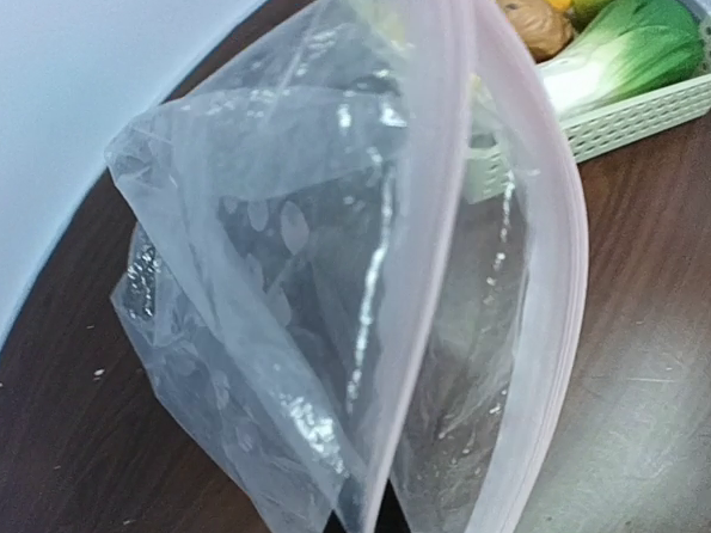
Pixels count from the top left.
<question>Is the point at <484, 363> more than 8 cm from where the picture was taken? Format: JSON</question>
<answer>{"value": true}</answer>
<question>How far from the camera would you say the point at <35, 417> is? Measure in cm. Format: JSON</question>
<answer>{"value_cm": 32.6}</answer>
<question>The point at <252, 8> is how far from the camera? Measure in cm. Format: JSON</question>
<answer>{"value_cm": 42.1}</answer>
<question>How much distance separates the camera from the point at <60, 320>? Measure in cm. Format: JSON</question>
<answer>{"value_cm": 35.0}</answer>
